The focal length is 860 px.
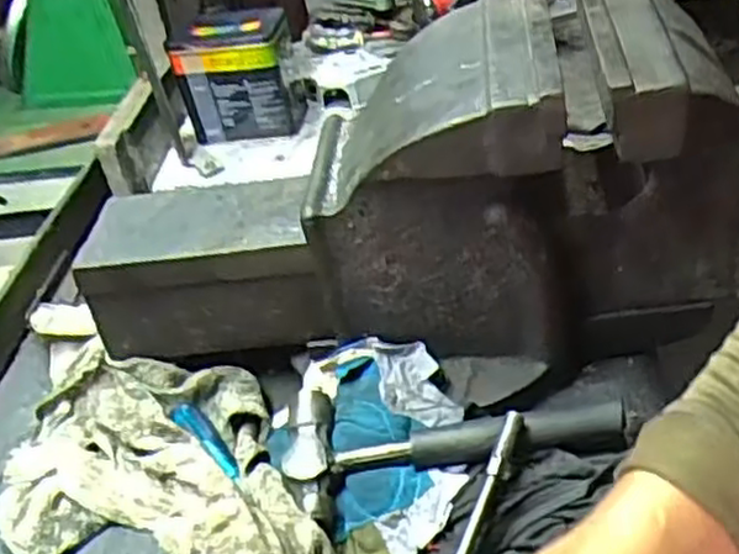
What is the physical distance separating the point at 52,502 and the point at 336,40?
82.2 centimetres

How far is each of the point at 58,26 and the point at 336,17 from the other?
40.7cm

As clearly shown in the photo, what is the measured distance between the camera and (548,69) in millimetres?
534

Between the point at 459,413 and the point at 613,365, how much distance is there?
5.84 inches

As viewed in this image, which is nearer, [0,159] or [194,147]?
[194,147]

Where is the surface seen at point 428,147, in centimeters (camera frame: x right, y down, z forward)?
(3.9, -8.2, 55.3)

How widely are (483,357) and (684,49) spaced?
0.912 ft

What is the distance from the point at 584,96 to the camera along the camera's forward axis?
1.09 m

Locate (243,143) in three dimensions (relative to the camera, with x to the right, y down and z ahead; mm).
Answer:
(-146, -158, 1066)

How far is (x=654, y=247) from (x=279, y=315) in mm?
295

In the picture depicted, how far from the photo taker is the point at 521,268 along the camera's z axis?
0.62 m

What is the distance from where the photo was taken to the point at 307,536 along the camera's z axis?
22.79 inches

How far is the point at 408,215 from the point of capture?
1.967 feet

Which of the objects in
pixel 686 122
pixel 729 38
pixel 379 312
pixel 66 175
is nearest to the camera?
pixel 686 122

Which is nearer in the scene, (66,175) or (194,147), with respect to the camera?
(194,147)

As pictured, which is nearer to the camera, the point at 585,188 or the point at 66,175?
the point at 585,188

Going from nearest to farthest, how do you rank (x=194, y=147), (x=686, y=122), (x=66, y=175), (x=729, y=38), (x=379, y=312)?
(x=686, y=122), (x=379, y=312), (x=194, y=147), (x=66, y=175), (x=729, y=38)

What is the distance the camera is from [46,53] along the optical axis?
1403 mm

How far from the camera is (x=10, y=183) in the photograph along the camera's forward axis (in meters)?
1.33

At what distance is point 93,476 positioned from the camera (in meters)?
0.69

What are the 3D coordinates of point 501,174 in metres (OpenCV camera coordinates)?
(0.086, -0.066, 0.552)

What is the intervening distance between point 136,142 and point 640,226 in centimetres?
62.4

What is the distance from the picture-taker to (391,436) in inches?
25.03
